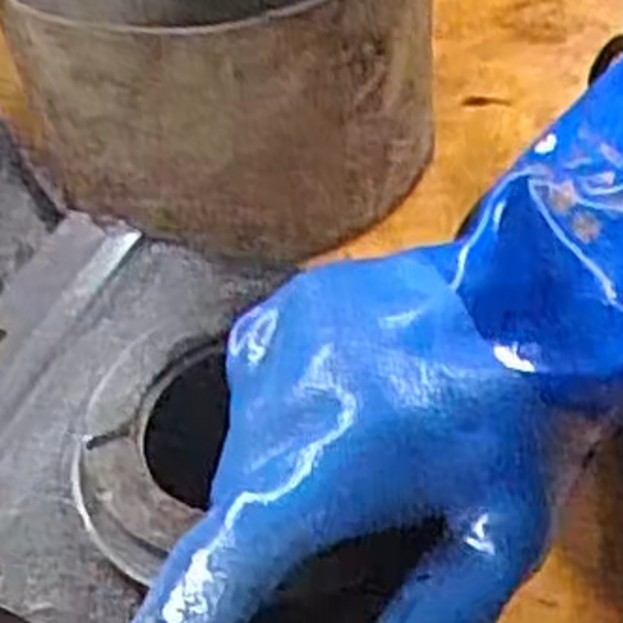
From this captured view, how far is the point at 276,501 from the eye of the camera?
12.80 inches

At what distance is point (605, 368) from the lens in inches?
13.54

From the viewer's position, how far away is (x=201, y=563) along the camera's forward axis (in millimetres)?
329

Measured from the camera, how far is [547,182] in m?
0.35

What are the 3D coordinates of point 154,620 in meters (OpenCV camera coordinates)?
(-0.043, 0.084, 0.330)

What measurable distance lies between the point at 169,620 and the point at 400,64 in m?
0.51

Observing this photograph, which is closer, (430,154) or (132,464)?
(132,464)

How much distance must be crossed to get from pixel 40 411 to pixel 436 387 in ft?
0.48

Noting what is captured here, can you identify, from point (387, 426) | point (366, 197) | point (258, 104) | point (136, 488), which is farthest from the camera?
point (366, 197)

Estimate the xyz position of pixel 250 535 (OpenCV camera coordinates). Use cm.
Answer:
(-1.6, 6.0, 32.6)

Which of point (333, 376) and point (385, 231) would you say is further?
point (385, 231)

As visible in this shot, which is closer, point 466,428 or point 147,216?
point 466,428

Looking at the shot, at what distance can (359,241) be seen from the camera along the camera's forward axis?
0.82 meters

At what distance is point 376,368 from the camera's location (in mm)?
333

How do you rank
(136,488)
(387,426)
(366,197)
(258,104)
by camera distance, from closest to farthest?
(387,426) → (136,488) → (258,104) → (366,197)

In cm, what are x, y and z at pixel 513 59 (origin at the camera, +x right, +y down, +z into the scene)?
(16.0, -19.9, 96.5)

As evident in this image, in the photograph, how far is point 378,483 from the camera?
1.067 feet

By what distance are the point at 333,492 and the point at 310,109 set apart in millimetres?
453

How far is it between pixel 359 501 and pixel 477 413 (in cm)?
4.1

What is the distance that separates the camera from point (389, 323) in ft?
1.13

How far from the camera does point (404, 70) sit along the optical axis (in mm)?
771

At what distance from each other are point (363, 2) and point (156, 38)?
12.0 cm

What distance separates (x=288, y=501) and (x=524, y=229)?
0.344 ft
